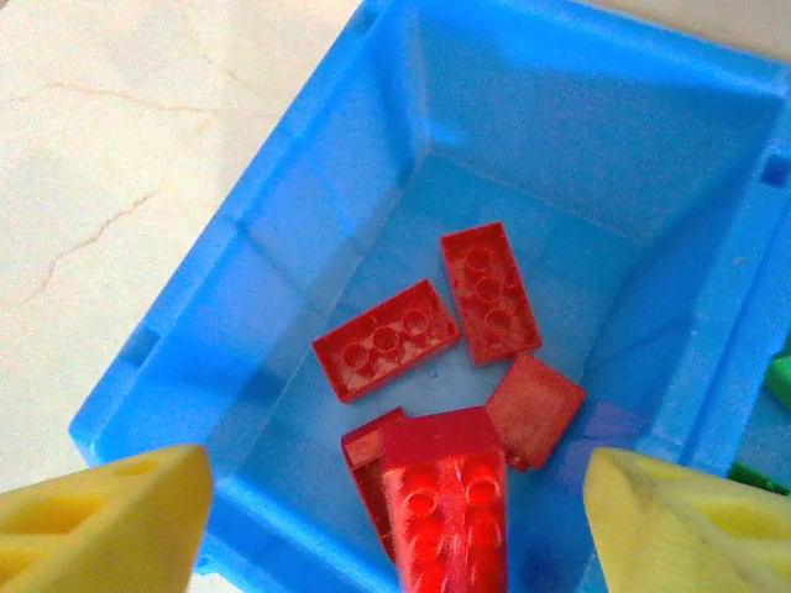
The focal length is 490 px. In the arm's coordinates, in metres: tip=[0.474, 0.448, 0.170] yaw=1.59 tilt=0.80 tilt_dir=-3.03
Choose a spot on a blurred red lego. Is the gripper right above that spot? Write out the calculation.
Blurred red lego: at (443, 513)
Where the gripper would land: (408, 468)
Offset right in the image ≈ 0.008 m
Offset up in the image ≈ -0.010 m
Image right, in the arm's axes = (cos(yaw), sin(yaw)) = (cos(1.59), sin(1.59)) = (-0.019, 1.000)
Image up, in the arm's axes = (-sin(yaw), cos(yaw)) = (-1.000, -0.019)
Move = offset right * image right + offset up * image up = 0.008 * (-0.019, 1.000) + (-0.010) * (-1.000, -0.019) = (0.010, 0.008) m
New position = tip + move = (0.474, 0.448) + (0.010, 0.008) = (0.484, 0.456) m
Distance to move = sqrt(0.010^2 + 0.008^2) = 0.013 m
Lined up (within 0.02 m)? 0.013 < 0.02, so yes
